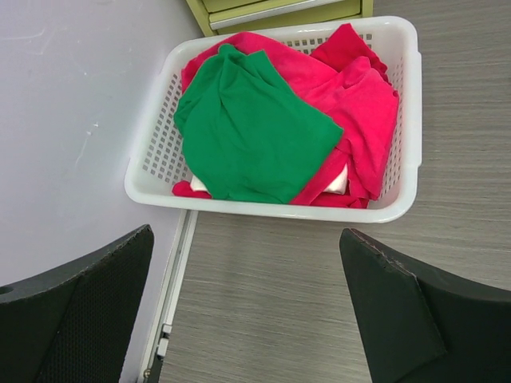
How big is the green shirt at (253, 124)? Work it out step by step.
Physical size: about 16.8 cm
Edges: (200, 179), (290, 88)
Size in pixels = sqrt((290 - 200)^2 + (179 - 88)^2) = 128 px
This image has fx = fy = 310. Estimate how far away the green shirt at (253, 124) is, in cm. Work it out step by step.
Depth = focal length * physical size / size in pixels = 310 * 16.8 / 128 = 40.7 cm
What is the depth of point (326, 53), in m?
0.41
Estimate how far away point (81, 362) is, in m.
0.09
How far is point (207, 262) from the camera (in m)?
0.44
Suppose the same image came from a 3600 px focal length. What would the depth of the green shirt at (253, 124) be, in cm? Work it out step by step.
Depth = focal length * physical size / size in pixels = 3600 * 16.8 / 128 = 472.5 cm
